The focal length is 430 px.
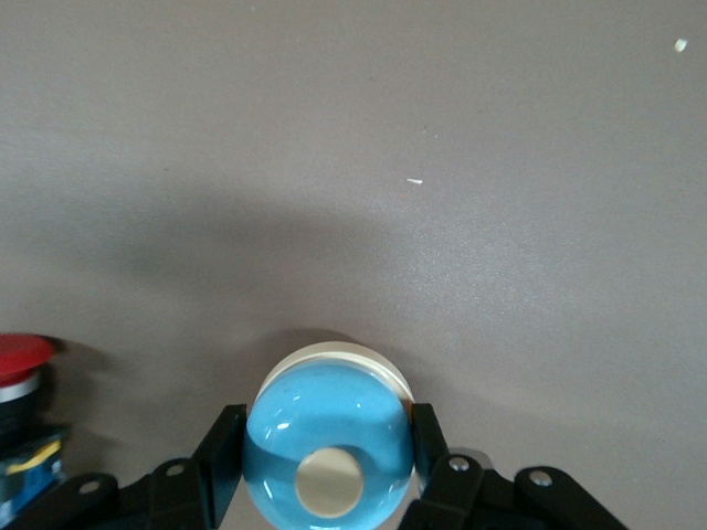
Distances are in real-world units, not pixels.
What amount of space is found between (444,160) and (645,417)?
5.72 inches

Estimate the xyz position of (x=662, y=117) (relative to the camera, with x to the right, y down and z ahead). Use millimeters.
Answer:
(133, -65, 184)

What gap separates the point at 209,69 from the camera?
176 mm

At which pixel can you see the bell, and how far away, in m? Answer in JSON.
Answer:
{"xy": [329, 425], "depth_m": 0.129}

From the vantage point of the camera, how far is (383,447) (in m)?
0.131

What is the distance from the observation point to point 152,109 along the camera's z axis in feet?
0.577

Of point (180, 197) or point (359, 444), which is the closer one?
point (359, 444)

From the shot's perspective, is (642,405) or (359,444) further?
(642,405)

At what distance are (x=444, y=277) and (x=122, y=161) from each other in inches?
5.66

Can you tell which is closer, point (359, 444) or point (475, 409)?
point (359, 444)

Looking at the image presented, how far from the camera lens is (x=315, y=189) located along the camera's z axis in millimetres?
180

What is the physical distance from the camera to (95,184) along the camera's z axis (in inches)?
6.94

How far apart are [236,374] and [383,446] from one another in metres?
0.079

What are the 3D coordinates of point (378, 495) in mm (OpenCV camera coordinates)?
(7, 70, 129)

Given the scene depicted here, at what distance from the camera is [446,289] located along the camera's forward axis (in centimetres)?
18.3

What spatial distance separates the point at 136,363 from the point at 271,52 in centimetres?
14.3

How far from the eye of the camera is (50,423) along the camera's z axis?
0.178m

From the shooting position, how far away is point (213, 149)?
0.178 m
